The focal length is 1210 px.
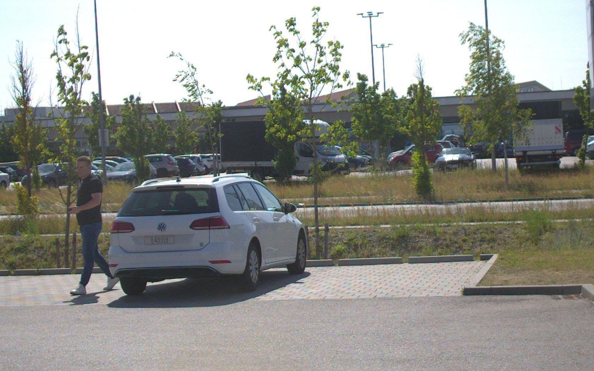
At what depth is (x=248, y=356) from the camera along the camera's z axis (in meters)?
9.61

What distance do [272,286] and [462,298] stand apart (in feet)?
10.9

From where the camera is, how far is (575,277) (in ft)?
47.8

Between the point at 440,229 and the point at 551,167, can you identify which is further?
the point at 551,167

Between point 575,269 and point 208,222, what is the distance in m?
4.73

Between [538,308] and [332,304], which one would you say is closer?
[538,308]

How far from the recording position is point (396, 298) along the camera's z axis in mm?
13659

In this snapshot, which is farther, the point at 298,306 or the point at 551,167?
the point at 551,167

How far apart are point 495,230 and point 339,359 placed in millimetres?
17506

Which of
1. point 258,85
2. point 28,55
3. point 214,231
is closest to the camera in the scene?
point 214,231

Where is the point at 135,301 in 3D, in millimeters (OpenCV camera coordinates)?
(-1965, 1399, 14763)

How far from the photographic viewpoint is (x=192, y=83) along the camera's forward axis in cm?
5475

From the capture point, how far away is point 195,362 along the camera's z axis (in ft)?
31.3

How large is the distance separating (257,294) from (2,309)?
3047 millimetres

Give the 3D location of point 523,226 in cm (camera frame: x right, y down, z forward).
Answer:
(497, 89, 2645)

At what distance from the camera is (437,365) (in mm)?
8923

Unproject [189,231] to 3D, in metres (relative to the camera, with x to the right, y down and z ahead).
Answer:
(-1.28, 0.54, 14.44)

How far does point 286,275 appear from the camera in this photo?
57.9 feet

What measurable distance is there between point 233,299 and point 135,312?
1559 millimetres

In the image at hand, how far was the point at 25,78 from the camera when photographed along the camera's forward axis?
34406 mm

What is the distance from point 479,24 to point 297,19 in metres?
29.5

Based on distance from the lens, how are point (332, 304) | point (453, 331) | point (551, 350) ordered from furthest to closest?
point (332, 304) → point (453, 331) → point (551, 350)

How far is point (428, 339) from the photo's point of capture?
10.3 m
